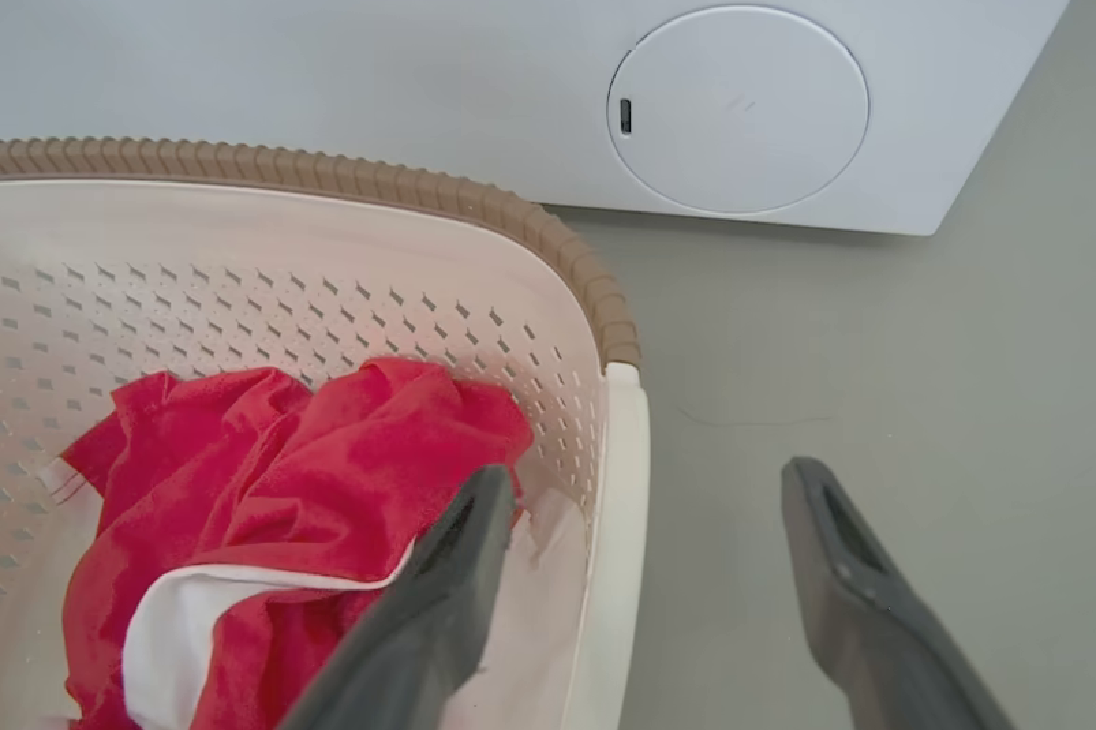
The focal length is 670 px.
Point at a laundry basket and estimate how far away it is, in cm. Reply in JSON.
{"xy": [171, 161], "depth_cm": 21.2}
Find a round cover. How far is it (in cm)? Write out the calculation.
Pixel: (736, 111)
Edge pixels: (610, 109), (868, 109)
Apparent size = 868 - 610 = 258 px
Actual size ≈ 12.2 cm
Depth = focal length × actual size / apparent size = 670 × 12.2 / 258 = 31.7 cm
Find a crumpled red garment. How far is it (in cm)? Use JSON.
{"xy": [309, 475], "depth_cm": 20.9}
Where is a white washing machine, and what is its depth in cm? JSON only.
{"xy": [309, 14], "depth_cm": 29.6}
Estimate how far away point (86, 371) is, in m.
0.26
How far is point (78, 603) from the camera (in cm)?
23.2
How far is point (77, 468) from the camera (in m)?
0.26
